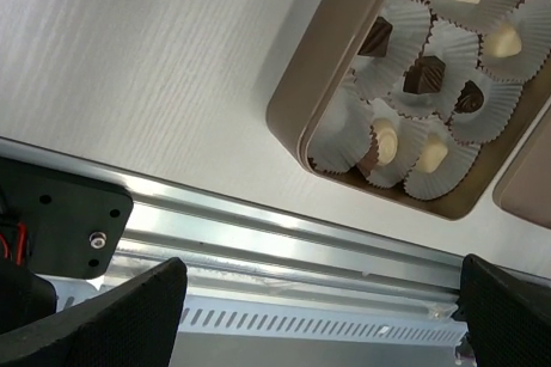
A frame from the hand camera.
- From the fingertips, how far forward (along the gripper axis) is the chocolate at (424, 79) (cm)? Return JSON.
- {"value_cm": 21.0}
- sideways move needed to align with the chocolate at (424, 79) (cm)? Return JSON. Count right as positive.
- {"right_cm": 7.7}
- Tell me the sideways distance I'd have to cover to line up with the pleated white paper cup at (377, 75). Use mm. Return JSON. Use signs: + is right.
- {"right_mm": 40}
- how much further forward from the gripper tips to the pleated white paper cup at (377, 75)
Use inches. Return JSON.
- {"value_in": 7.7}
